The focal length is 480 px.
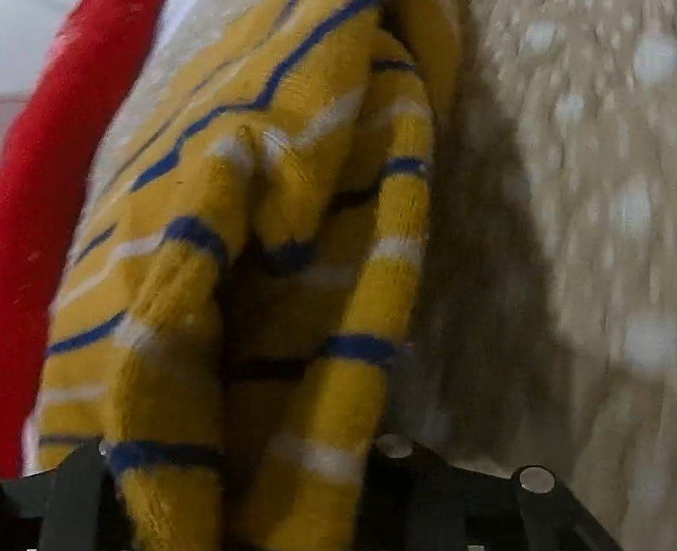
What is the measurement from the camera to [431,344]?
0.13 meters

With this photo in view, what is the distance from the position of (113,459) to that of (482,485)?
65 millimetres

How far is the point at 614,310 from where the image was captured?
95 millimetres

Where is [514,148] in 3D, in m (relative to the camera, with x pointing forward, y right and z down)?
(0.127, 0.052, -0.034)

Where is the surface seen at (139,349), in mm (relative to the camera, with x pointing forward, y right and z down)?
(75, -33, 13)

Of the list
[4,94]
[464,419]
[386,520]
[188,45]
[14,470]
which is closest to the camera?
[386,520]

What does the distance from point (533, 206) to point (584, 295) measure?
0.095 feet

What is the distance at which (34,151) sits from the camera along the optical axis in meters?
0.59

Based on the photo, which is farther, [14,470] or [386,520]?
[14,470]

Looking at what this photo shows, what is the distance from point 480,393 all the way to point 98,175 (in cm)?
63.9

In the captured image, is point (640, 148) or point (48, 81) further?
point (48, 81)

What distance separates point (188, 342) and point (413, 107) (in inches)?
2.75

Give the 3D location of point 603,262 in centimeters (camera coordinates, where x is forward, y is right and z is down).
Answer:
(10.0, 6.3, -0.1)

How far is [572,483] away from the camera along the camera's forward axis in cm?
9.0

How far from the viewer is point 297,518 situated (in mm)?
78

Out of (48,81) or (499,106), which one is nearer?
(499,106)

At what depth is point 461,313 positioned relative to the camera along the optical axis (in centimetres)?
12.8

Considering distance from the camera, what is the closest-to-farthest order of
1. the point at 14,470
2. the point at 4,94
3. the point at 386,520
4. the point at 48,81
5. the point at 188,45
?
the point at 386,520 < the point at 188,45 < the point at 14,470 < the point at 48,81 < the point at 4,94

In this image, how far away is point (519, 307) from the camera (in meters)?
0.12

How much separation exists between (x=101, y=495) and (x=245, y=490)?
0.03 m

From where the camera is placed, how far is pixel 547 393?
103 millimetres

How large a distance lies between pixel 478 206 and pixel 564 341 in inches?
1.87

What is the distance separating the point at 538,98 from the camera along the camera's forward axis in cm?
12.4
